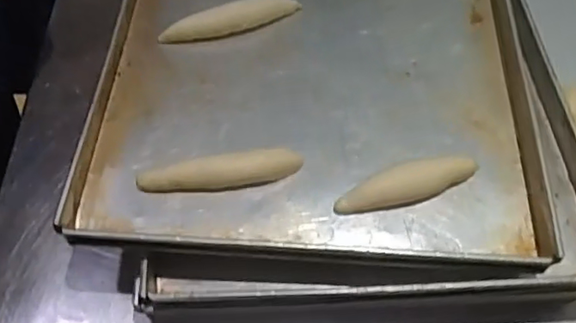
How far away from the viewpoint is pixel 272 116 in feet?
1.716

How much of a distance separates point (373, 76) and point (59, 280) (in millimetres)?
336

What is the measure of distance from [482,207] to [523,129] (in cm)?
8.2

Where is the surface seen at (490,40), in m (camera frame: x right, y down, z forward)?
(0.198, -0.118, 0.567)

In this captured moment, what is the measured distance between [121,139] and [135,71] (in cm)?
7.7

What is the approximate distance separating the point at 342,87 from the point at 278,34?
8.9 cm

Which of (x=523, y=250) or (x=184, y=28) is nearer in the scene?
(x=523, y=250)

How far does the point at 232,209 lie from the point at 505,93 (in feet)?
0.899

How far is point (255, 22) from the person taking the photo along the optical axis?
57.1 cm

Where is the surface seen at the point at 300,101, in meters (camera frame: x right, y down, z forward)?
(0.011, -0.055, 0.529)

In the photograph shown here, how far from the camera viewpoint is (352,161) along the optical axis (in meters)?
0.496

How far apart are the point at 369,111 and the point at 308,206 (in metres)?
0.111

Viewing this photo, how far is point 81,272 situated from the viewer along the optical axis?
1.643ft

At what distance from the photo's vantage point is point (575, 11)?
2.330 ft

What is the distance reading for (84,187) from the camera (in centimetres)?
46.7

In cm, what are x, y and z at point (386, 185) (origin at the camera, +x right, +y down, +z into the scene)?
(8.0, 1.9, 46.8)

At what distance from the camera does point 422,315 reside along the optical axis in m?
0.467

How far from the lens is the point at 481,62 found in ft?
1.819

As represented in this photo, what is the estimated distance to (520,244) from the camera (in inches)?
18.16

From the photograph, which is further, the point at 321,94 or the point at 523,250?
the point at 321,94
